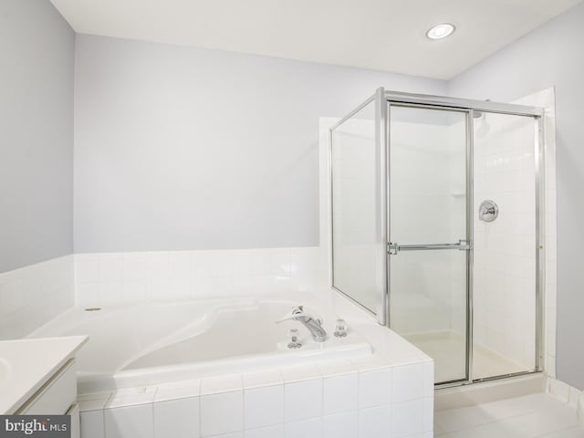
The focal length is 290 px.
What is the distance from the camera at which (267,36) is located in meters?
2.05

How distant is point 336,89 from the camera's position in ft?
7.99

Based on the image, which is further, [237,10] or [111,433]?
[237,10]

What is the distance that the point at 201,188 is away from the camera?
2197 millimetres

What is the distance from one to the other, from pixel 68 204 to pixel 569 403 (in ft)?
11.2

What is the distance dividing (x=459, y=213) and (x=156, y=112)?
216 centimetres

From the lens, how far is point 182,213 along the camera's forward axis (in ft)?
7.13

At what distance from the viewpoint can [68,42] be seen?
1.92 metres

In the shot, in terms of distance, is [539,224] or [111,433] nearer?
[111,433]

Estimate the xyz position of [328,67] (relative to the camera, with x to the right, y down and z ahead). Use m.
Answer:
(0.30, -1.25, 2.42)

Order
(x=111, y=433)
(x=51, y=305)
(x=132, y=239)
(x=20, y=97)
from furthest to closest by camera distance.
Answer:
(x=132, y=239), (x=51, y=305), (x=20, y=97), (x=111, y=433)

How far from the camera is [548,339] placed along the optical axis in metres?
1.91

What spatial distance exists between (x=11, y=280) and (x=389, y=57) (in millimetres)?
2805

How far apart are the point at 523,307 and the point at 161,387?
228 cm

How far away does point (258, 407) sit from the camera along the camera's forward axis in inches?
42.5

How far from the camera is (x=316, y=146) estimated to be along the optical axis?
2398mm

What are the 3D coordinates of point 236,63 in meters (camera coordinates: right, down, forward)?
(-0.42, -1.19, 2.24)

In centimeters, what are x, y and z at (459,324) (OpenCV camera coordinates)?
(105, 66, 184)

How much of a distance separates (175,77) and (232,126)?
0.52 meters

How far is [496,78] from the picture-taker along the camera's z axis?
7.39ft

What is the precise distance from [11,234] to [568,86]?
3.22 meters

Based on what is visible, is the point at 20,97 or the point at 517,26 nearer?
the point at 20,97

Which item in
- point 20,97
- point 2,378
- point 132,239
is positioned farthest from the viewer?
point 132,239
